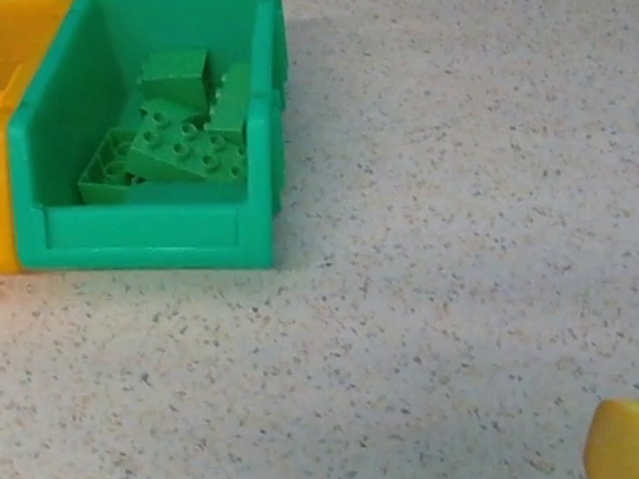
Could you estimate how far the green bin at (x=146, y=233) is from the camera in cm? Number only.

27.6

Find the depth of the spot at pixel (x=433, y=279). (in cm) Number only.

30.3

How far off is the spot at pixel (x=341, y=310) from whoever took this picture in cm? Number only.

29.4

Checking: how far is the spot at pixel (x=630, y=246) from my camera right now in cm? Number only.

30.9

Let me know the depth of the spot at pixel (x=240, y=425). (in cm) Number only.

26.0

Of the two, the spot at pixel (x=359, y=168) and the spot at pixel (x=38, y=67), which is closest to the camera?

spot at pixel (x=38, y=67)

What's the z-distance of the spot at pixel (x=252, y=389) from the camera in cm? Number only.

27.0

